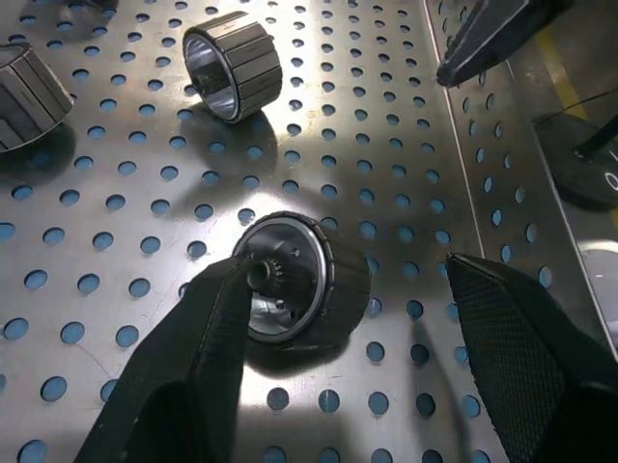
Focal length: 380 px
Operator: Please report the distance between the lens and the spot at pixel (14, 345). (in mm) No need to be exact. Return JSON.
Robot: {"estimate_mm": 100}
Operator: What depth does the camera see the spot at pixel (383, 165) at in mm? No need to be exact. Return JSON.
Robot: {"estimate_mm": 153}
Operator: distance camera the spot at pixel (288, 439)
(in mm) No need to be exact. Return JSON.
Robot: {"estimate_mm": 100}
